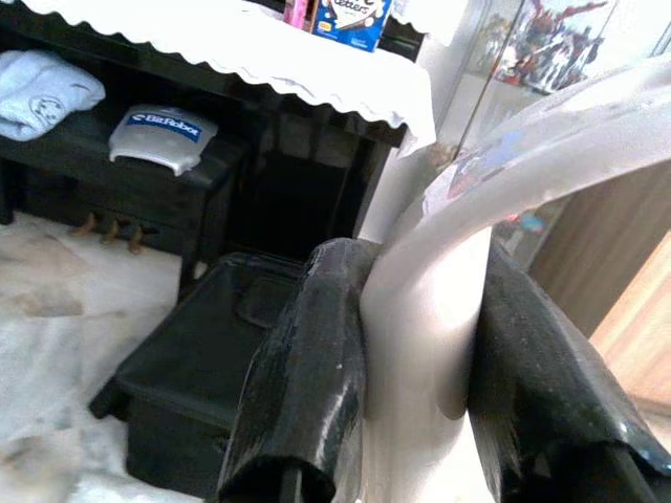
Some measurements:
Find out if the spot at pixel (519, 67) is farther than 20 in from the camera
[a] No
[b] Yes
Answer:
b
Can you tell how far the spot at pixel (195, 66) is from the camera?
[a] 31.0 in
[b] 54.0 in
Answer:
a
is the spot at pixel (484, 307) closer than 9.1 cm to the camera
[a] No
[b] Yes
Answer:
b
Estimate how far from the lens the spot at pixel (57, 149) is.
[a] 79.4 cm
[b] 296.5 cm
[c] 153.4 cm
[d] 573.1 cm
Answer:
a
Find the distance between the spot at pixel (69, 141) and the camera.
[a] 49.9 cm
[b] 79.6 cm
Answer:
b
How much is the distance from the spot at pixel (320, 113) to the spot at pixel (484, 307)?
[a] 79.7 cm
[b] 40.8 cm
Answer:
a
